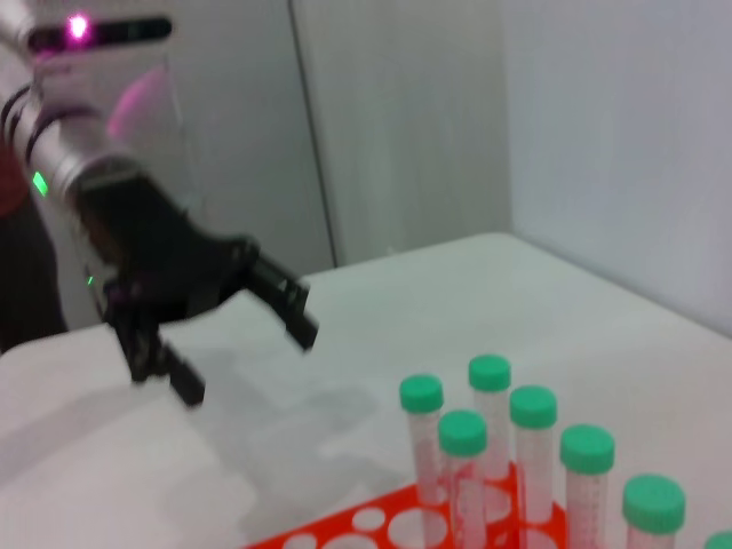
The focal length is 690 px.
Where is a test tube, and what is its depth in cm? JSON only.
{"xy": [532, 400], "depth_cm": 31.1}
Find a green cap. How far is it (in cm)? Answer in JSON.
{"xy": [654, 502], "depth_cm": 24.6}
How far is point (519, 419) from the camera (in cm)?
31.1
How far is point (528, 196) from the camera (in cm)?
84.5
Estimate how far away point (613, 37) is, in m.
0.649
